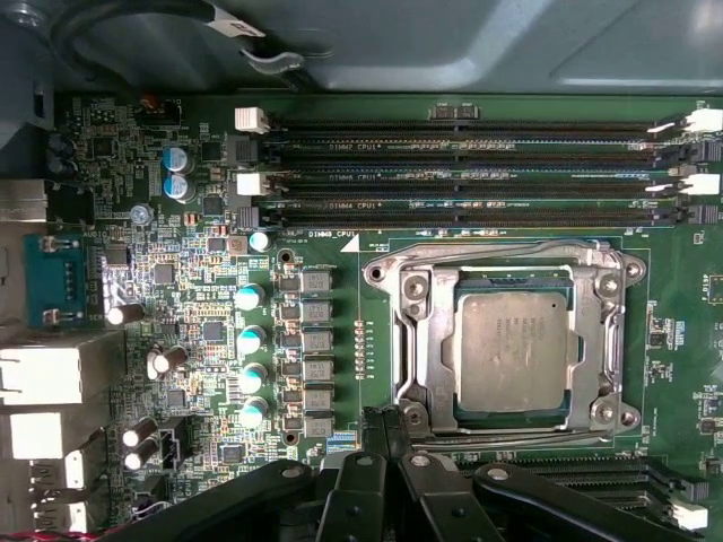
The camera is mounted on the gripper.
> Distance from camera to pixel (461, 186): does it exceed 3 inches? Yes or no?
yes
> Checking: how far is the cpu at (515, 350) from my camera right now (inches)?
6.2
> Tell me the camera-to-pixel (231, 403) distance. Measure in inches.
6.4
